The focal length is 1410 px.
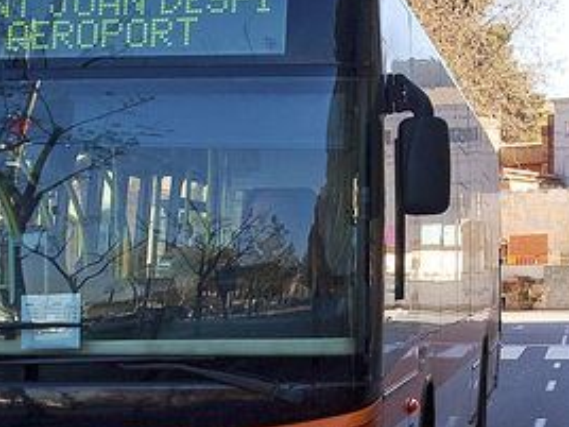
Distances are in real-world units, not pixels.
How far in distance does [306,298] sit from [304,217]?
0.31m

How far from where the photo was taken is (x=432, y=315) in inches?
306

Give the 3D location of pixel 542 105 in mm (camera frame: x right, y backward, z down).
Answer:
(11804, -64782, -4954)

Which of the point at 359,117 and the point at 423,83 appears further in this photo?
the point at 423,83

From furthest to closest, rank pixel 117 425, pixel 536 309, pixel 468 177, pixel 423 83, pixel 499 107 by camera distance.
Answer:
pixel 536 309 > pixel 499 107 > pixel 468 177 > pixel 423 83 > pixel 117 425

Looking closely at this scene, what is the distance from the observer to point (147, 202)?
5.40 metres

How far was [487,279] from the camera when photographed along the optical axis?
1311 centimetres

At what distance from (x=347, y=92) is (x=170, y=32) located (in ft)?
2.42

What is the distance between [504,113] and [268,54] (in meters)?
52.9

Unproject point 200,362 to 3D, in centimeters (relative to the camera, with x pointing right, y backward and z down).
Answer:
(-31, -522, 55)

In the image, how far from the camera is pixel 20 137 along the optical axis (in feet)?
18.0

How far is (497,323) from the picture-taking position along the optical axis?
601 inches

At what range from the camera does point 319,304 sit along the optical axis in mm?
5334

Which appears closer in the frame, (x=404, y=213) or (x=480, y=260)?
(x=404, y=213)

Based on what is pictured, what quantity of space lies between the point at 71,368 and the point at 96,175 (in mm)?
749

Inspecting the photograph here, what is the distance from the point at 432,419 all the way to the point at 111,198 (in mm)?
3103

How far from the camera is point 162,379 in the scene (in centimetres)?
521

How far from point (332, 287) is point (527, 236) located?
7003cm

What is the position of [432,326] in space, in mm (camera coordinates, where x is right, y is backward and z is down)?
(805, -7705, 614)

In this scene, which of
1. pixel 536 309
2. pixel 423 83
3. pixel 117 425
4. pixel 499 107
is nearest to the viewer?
pixel 117 425

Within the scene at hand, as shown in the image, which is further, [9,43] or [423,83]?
[423,83]

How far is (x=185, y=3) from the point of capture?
559cm

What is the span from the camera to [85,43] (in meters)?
5.56
